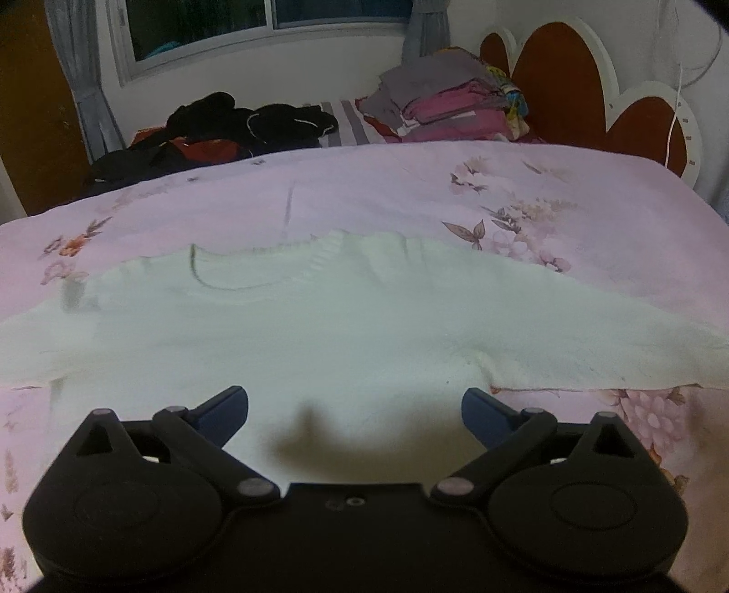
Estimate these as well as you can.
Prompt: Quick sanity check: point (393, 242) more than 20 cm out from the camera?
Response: Yes.

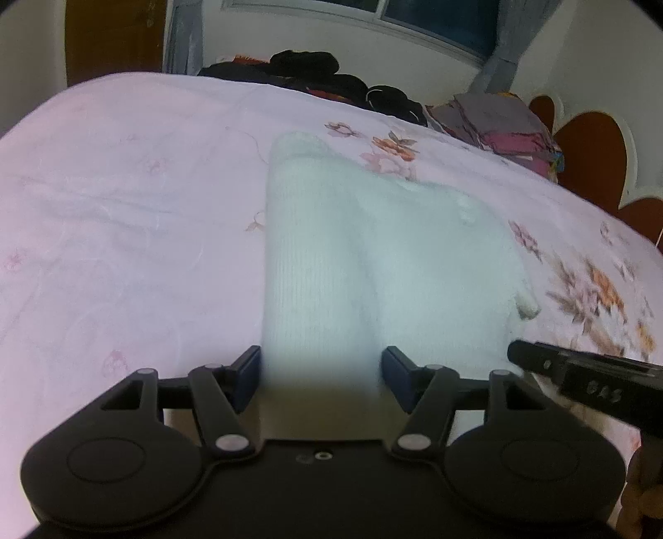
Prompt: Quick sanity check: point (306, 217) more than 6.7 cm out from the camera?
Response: Yes.

